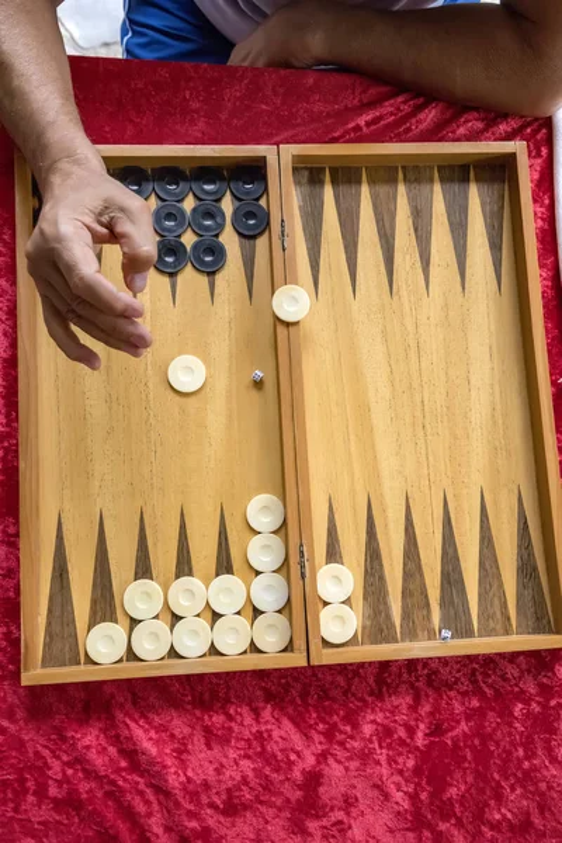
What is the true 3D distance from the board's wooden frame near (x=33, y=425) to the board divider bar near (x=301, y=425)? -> About 25 centimeters
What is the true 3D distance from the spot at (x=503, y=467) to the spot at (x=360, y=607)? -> About 19 centimeters
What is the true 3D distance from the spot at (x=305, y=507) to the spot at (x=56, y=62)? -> About 47 centimeters
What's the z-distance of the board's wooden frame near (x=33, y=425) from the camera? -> About 122 centimeters
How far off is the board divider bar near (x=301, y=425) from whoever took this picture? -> About 122 centimeters
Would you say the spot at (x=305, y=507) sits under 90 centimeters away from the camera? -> No
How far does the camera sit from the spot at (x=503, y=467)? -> About 127 centimeters
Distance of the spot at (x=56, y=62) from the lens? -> About 121 centimeters
